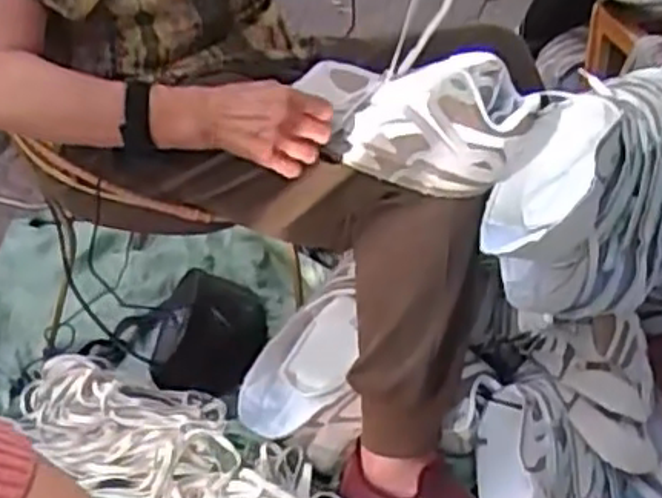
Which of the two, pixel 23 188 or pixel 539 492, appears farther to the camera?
pixel 23 188

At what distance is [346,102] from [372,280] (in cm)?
19.3

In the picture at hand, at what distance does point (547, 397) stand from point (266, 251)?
2.026 ft

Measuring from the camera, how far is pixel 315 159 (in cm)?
85.6

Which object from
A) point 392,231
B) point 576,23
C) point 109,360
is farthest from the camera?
point 576,23

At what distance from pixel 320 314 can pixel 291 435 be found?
5.73 inches

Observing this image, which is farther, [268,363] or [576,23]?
[576,23]

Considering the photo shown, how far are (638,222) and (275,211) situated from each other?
36.7cm

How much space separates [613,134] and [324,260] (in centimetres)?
65.6

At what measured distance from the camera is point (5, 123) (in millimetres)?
825

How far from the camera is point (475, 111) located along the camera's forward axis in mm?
799

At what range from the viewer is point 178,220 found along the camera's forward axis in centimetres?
96.2

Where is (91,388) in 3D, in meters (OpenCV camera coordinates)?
(-0.292, 0.170, 1.095)

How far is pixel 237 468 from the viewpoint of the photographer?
38.21 inches

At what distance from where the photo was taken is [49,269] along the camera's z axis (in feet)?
4.43

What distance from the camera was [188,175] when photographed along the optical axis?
876 mm

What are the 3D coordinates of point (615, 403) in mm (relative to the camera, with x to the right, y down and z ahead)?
(299, 163, 906)

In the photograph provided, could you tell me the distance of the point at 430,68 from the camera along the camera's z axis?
86.3 cm

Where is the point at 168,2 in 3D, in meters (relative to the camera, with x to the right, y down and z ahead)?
(-0.163, -0.248, 0.889)

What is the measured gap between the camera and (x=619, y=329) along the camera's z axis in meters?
0.95

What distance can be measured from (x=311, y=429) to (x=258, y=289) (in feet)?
1.24

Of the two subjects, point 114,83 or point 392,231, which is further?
point 392,231

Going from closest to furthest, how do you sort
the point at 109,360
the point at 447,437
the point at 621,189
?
1. the point at 621,189
2. the point at 447,437
3. the point at 109,360
